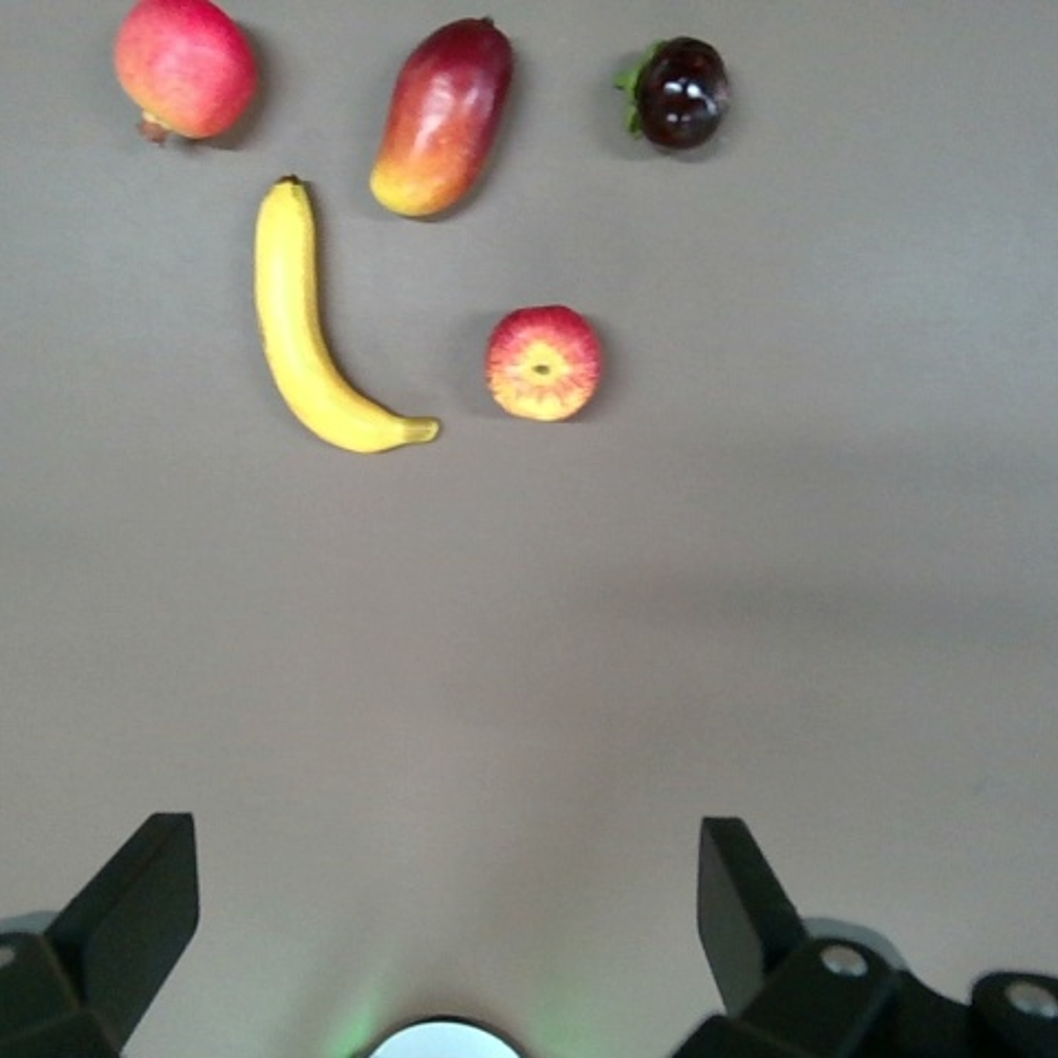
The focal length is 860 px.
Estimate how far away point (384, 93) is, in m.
0.554
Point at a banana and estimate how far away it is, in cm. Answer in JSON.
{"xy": [344, 417], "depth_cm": 57.2}
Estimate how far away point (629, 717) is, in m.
0.645
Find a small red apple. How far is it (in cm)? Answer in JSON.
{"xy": [545, 351], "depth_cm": 52.5}
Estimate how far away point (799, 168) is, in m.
0.549
